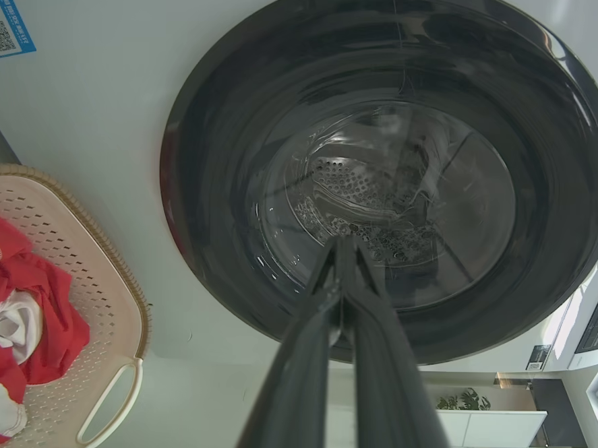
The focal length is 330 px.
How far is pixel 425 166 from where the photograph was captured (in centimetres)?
36.5

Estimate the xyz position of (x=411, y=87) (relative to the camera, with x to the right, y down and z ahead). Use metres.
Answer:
(0.102, -0.123, 0.289)

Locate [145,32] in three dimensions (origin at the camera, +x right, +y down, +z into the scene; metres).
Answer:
(-0.141, -0.178, 0.321)

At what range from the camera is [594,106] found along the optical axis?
0.233 meters

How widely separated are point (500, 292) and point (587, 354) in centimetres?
25.8

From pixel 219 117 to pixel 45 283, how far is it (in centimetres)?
30.2

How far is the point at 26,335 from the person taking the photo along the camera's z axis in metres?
0.404

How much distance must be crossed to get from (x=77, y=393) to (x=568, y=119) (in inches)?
24.25

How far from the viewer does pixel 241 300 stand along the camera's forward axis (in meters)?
0.470

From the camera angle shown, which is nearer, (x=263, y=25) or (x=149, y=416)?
(x=263, y=25)

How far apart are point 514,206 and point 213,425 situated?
0.972m

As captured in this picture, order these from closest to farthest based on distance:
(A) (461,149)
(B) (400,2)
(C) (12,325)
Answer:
(B) (400,2) → (A) (461,149) → (C) (12,325)

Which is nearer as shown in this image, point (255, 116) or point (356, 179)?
point (255, 116)

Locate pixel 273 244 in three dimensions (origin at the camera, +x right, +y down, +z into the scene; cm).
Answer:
(-3.2, 2.7, 43.6)

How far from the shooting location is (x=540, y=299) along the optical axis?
35.4 cm

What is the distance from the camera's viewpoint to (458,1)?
236 mm

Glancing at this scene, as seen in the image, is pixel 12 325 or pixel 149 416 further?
pixel 149 416

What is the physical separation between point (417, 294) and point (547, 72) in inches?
12.18

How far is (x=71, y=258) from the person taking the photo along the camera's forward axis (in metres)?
0.433

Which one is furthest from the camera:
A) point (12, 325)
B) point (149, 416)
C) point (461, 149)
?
point (149, 416)

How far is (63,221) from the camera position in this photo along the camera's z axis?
0.399 metres

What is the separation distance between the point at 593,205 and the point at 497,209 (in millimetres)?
87

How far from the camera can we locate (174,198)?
384 millimetres
